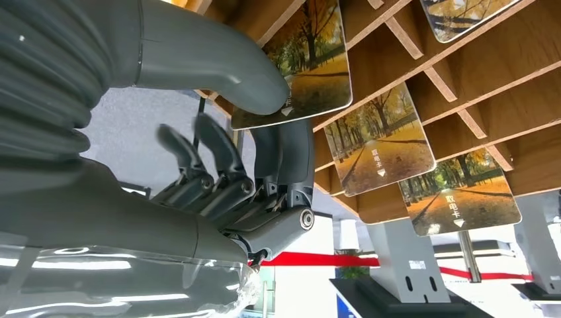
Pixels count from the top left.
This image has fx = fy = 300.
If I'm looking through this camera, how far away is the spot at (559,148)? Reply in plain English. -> Roughly 15 cm from the viewpoint.
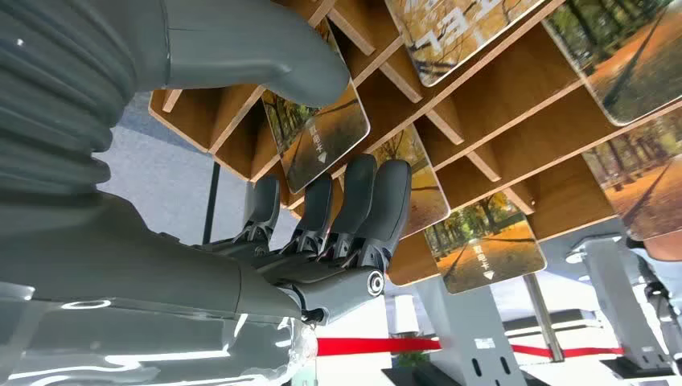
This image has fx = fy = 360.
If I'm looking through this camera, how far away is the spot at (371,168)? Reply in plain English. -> Roughly 17 cm from the viewpoint.
